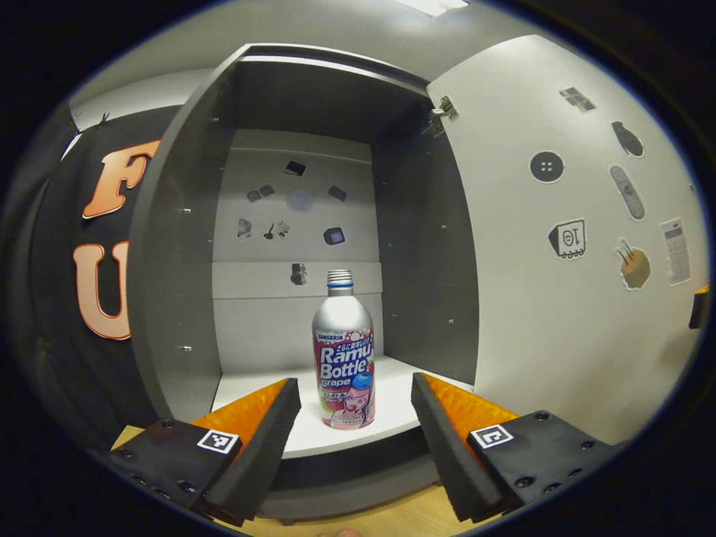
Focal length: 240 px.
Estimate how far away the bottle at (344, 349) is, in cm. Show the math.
Actual span ≈ 5.9 cm
Opposite edges: (313, 349), (374, 349)
Apparent span = 374 - 313 = 61 px
Depth = focal length * actual span / apparent span = 240 * 5.9 / 61 = 23.2 cm
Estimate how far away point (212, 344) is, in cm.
33.6
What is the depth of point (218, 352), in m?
0.37
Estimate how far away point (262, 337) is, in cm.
40.9
